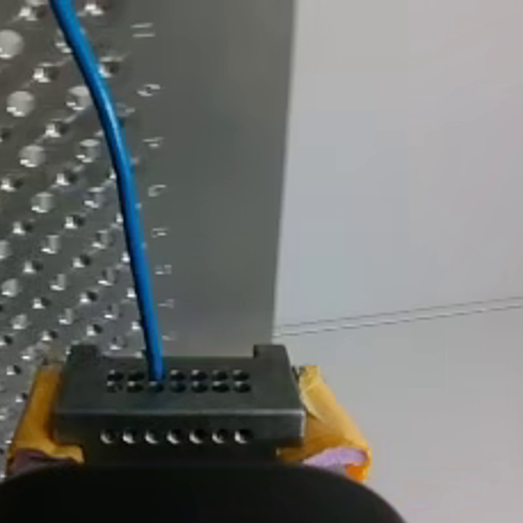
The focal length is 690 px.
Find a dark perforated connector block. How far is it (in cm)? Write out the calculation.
Location: (220, 412)
Edge pixels: (58, 403), (300, 403)
Apparent size = 300 − 58 = 242 px
True size ≈ 4.0 cm
Depth = focal length × true size / apparent size = 690 × 4.0 / 242 = 11.4 cm
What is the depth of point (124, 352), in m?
0.317
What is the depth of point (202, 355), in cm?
32.3
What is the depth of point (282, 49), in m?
0.228
